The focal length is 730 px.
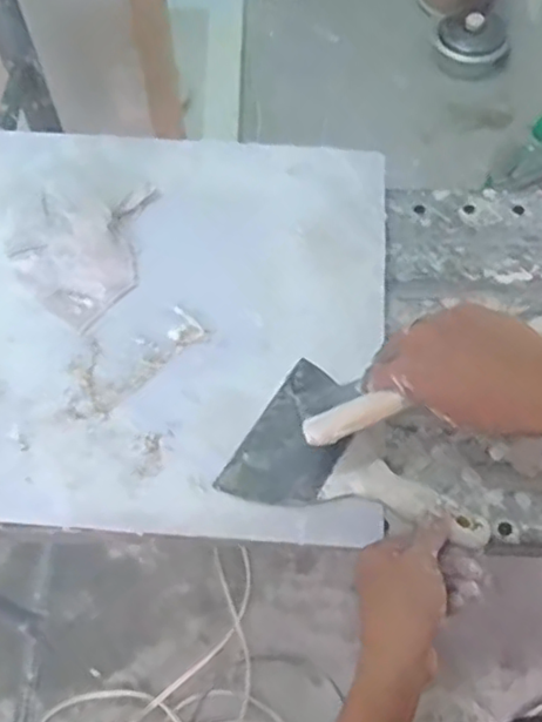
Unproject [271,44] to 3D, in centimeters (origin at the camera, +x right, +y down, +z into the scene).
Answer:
(0.0, -85.1, 201.8)

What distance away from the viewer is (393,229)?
0.74 m

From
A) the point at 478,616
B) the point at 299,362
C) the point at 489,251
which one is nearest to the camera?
the point at 299,362

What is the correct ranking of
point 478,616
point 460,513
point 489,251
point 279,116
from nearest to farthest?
point 460,513
point 489,251
point 478,616
point 279,116

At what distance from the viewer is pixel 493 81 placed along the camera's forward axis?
1985 mm

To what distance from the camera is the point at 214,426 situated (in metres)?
0.62

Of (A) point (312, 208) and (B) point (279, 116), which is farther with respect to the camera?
(B) point (279, 116)

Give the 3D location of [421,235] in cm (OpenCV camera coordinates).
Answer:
(15.0, -12.4, 73.8)

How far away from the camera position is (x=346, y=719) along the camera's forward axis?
45.4 cm

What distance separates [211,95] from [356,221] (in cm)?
135.9

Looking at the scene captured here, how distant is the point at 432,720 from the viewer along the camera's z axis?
1.35 metres

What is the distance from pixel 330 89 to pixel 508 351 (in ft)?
5.55

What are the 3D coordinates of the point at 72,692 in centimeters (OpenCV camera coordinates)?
(-39.8, 66.2, 140.4)

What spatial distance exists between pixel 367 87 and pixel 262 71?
288mm

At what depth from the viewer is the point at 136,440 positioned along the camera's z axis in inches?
24.44

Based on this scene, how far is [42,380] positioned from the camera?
64.4cm

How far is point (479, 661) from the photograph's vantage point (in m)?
1.39

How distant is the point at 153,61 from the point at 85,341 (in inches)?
21.96

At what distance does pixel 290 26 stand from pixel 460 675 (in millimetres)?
1677

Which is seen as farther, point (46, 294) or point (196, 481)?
point (46, 294)

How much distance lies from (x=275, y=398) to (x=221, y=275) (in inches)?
5.53

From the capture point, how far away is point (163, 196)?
734 millimetres
